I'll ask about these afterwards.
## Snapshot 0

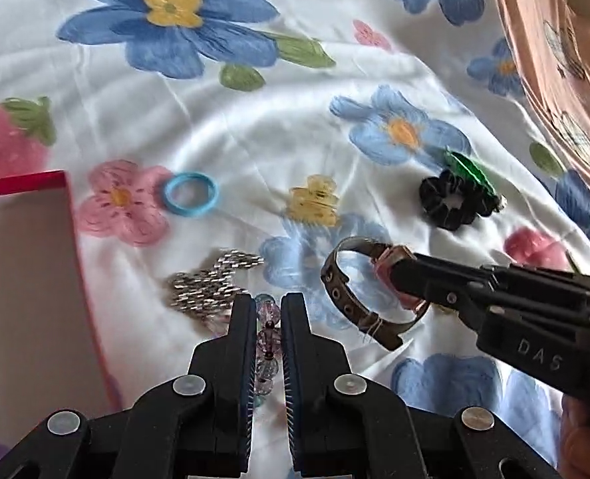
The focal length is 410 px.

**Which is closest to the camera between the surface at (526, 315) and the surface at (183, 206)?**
the surface at (526, 315)

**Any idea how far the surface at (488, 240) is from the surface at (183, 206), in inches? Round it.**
11 inches

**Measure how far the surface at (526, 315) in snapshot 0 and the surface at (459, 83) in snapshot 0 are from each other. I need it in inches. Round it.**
24 inches

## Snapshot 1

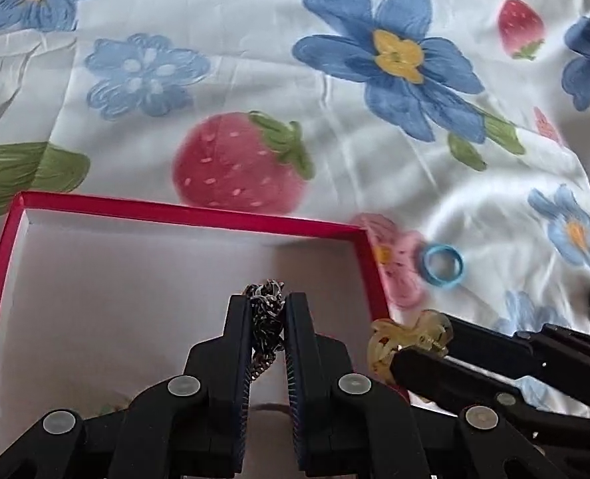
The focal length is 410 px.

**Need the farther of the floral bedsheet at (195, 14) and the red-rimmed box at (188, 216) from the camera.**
the floral bedsheet

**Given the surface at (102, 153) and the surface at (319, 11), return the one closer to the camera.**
the surface at (102, 153)

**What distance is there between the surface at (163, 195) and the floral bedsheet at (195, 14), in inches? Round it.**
9 inches

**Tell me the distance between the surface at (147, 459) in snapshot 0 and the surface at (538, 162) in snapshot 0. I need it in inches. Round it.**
27 inches

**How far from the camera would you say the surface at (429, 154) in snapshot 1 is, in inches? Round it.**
15 inches

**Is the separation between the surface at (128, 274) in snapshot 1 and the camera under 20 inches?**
yes

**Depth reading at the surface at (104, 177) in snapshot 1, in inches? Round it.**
11 inches

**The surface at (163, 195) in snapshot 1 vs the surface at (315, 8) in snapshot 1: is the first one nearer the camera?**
yes

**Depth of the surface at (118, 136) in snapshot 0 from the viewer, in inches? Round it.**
12 inches

